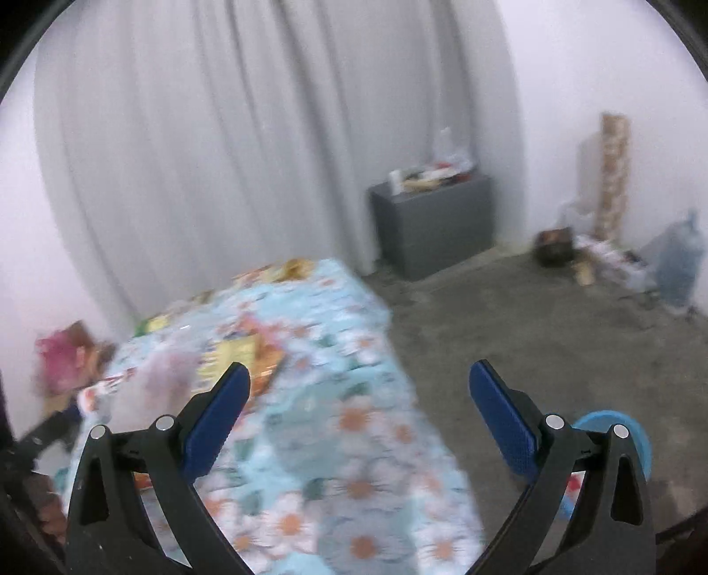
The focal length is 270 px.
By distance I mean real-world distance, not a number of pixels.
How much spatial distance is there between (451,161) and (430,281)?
617 millimetres

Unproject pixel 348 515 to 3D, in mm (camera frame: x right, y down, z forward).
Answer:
(-8, 193, 178)

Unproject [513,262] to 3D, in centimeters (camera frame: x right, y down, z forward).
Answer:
(76.9, -13.8, 118.4)

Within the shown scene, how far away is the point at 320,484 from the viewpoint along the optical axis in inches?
8.12

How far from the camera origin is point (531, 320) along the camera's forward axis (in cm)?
87.7

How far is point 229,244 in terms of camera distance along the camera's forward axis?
1.096 meters

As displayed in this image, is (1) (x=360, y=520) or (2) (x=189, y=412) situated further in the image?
(1) (x=360, y=520)

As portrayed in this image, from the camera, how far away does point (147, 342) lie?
1.494 ft

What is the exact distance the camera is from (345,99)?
974 mm

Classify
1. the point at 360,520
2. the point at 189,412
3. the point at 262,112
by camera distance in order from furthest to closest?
the point at 262,112
the point at 360,520
the point at 189,412

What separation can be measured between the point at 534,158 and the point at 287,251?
128.3 cm

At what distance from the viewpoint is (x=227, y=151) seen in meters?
0.904

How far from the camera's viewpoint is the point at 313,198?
1.093 metres

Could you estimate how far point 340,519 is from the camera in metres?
0.175

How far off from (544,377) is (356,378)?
71.5cm

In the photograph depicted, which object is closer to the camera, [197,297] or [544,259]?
[197,297]

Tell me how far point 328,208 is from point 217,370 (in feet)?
3.230

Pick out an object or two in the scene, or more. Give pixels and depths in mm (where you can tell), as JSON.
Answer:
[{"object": "blue mesh wastebasket", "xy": [637, 438]}, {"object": "grey cabinet", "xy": [434, 221], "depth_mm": 1130}]
